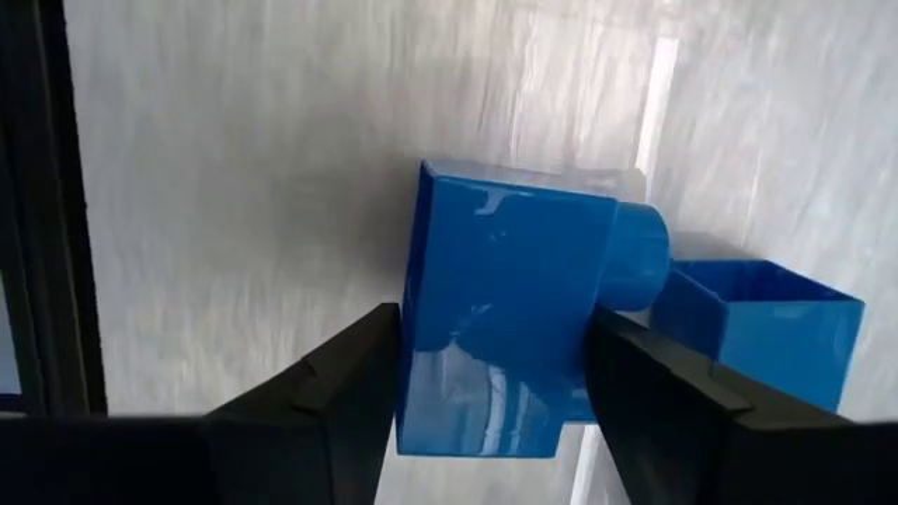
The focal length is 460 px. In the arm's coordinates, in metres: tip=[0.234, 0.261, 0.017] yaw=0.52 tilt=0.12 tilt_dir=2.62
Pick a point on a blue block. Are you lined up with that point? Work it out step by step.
Blue block: at (420, 349)
Spot straight below the gripper: (491, 327)
Offset right in the image ≈ -0.015 m
Offset up in the image ≈ 0.004 m
Image right, in the arm's axes = (cos(yaw), sin(yaw)) = (cos(0.52), sin(0.52)) = (0.868, 0.497)
Image up, in the arm's axes = (-sin(yaw), cos(yaw)) = (-0.497, 0.868)
Move = offset right × image right + offset up × image up = -0.015 × (0.868, 0.497) + 0.004 × (-0.497, 0.868) = (-0.015, -0.004) m
Goal = tip + move = (0.234, 0.261) + (-0.015, -0.004) = (0.219, 0.257) m
Length of the move = √((-0.015)² + (-0.004)²) = 0.016 m
Lined up (within 0.02 m)? 0.016 < 0.02, so yes
